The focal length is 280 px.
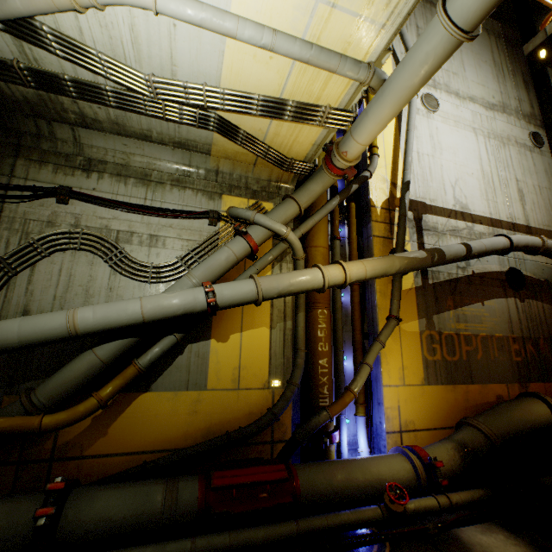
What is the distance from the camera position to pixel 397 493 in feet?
14.9

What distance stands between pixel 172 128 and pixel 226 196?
1808 mm

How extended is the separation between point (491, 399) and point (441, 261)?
4462 mm

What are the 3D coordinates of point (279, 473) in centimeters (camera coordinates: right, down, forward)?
(7, 335, 469)

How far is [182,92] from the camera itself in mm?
4691

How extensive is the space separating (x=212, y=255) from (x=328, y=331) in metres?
3.20

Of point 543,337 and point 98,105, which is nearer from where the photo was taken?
point 98,105

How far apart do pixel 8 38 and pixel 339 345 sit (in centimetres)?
808

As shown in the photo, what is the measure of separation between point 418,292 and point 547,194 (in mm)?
8362

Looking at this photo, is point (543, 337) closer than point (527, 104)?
Yes

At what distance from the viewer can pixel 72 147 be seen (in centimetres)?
592

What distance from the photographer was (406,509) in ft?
15.2

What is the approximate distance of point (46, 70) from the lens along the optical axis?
4.43m

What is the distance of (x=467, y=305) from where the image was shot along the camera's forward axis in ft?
27.6

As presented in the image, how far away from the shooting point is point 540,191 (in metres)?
11.0

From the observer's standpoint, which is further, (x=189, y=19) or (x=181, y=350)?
(x=181, y=350)

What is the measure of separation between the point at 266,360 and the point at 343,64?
18.3 feet

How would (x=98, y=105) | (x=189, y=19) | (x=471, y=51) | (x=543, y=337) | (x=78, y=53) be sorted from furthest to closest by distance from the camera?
(x=471, y=51) > (x=543, y=337) > (x=98, y=105) > (x=78, y=53) > (x=189, y=19)

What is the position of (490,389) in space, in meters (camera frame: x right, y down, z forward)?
(6.16, 3.26, 7.93)

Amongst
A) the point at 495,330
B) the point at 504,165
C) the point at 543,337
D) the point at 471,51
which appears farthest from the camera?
the point at 471,51

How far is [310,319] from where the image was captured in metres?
6.56

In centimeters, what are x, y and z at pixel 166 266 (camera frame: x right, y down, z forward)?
(-235, -21, 594)

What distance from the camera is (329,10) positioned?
3.62 metres
